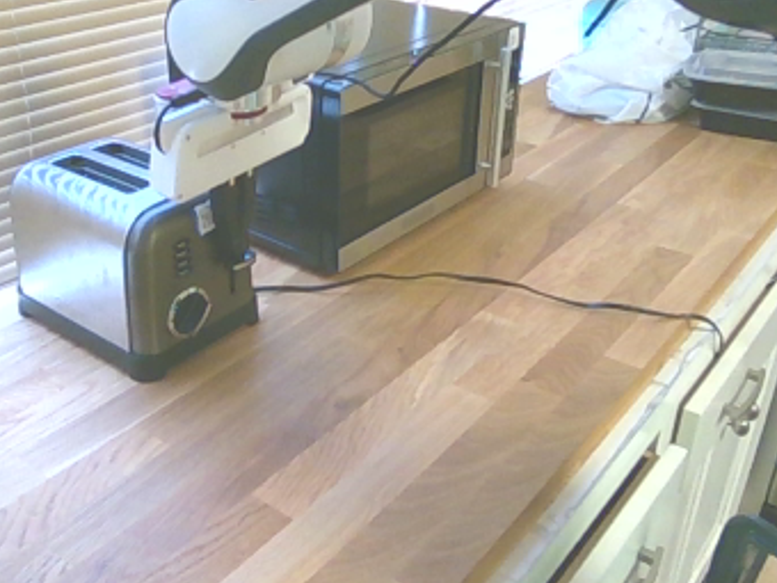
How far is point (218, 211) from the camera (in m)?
0.925
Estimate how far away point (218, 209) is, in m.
0.923
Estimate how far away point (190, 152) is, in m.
0.824
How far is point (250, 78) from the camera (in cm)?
68.5
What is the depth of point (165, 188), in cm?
83.0
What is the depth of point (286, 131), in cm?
92.9
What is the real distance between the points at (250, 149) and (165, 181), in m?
0.103
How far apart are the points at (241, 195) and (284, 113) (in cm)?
9.3
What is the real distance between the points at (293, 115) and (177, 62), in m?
0.239
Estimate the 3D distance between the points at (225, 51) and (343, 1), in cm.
10.9
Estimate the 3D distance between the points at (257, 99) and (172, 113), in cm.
7.8
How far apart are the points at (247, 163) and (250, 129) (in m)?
0.034
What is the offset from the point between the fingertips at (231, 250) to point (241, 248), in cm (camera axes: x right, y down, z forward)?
1.0, -0.2, -0.8
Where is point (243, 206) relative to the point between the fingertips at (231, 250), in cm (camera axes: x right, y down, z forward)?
1.4, -4.3, -3.2
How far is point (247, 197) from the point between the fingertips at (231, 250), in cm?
6.4
